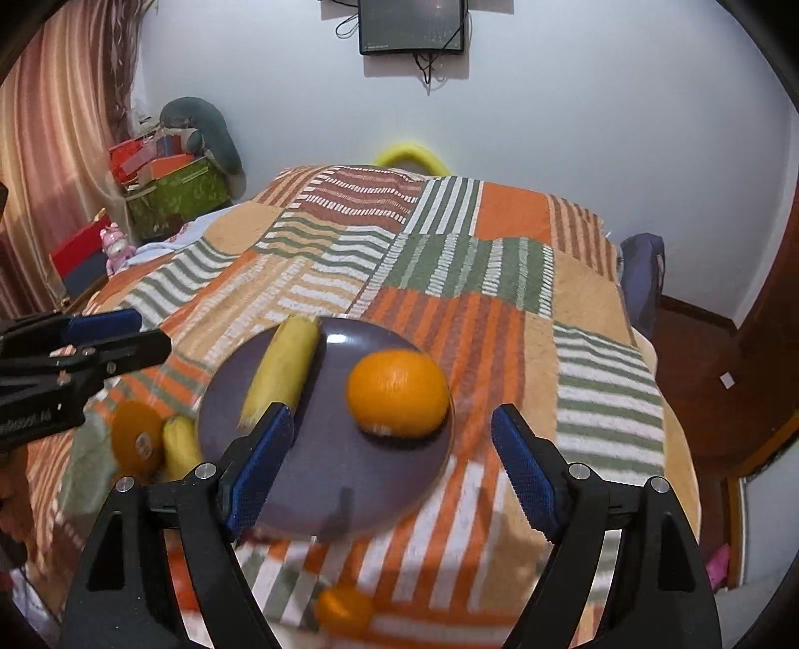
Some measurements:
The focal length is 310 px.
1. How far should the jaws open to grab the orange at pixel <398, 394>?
about 68 millimeters
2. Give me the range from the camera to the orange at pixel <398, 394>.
about 182 millimeters
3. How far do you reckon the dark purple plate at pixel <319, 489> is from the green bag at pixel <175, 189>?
about 1522 millimeters
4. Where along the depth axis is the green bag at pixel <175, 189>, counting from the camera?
about 1077 millimeters
